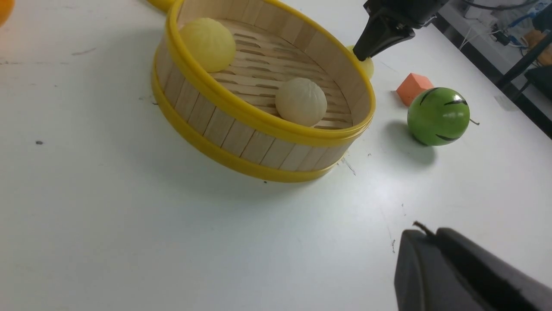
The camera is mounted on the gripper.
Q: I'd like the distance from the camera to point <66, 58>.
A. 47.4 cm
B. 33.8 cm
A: B.
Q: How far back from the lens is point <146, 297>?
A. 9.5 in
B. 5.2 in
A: A.
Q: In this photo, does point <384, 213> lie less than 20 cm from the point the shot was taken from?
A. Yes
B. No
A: B.
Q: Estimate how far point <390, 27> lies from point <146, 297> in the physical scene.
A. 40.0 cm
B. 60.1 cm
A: A.
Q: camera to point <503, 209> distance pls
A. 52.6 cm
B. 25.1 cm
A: A.
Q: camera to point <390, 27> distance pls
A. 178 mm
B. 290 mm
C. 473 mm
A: C.
